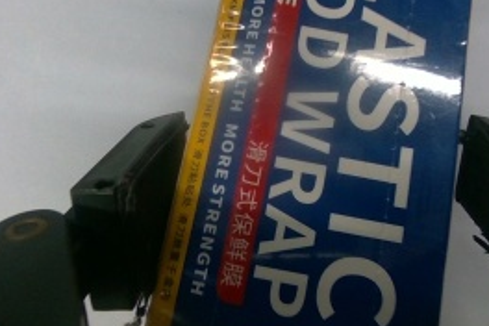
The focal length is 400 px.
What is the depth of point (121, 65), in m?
0.14
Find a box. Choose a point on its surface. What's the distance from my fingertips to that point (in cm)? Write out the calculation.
Where the fingertips would meet: at (314, 145), depth ~ 11.2 cm
Box: at (354, 130), depth ~ 7.9 cm
Ahead = object depth - fingertip depth = 7.9 - 11.2 = -3.3 cm
Right of the fingertips ~ 0.5 cm
Down from the fingertips ~ -0.5 cm
Distance = sqrt(ahead**2 + right**2 + down**2) = sqrt((-3.3)**2 + 0.5**2 + (-0.5)**2) = 3.4 cm
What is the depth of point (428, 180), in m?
0.08
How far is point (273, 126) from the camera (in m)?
0.08
